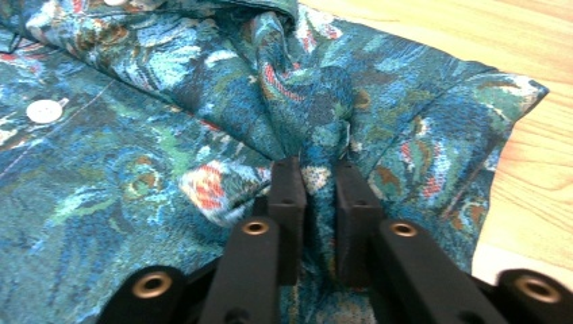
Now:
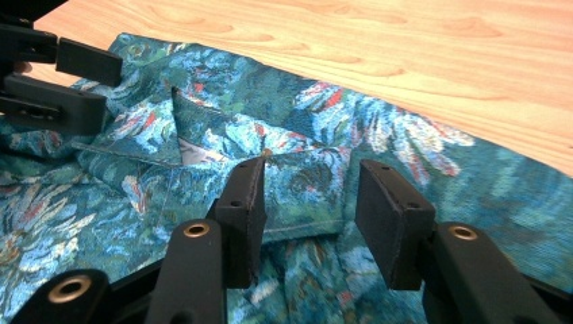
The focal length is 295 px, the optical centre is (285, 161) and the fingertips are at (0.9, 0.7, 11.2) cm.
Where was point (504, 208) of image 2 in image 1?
[371, 59]
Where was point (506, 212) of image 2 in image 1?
[371, 61]
